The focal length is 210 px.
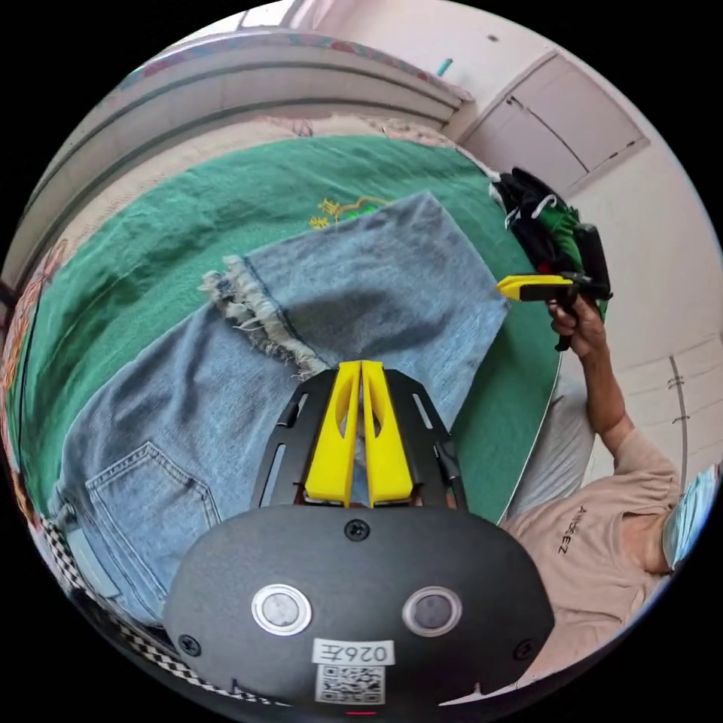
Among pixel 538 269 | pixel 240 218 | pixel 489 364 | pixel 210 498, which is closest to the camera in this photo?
pixel 210 498

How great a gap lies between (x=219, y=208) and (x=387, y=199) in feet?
1.192

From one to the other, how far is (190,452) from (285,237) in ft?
1.130

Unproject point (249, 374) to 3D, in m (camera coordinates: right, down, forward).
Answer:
(-0.142, 0.007, 0.240)

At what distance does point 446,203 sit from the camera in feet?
1.637

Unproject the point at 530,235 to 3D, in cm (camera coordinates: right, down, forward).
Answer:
(64.2, -51.8, 57.6)

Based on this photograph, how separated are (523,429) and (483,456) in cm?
16.9

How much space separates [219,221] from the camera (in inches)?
10.21

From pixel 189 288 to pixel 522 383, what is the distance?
28.28 inches

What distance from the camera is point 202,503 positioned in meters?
0.193

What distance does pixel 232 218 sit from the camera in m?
0.269

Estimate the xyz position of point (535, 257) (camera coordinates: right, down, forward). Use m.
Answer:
(0.684, -0.450, 0.622)

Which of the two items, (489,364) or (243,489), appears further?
(489,364)

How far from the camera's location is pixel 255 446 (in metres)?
0.229

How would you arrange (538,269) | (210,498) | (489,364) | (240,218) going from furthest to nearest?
(538,269)
(489,364)
(240,218)
(210,498)

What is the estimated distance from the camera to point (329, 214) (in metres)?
0.342

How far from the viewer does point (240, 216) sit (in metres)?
0.276

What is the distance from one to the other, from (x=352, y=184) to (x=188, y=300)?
1.353 ft

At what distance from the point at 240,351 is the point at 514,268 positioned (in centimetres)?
80.7

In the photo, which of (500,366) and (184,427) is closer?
(184,427)

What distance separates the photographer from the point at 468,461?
36.0 centimetres

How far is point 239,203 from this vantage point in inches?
10.65

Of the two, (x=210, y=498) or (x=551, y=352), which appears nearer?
(x=210, y=498)
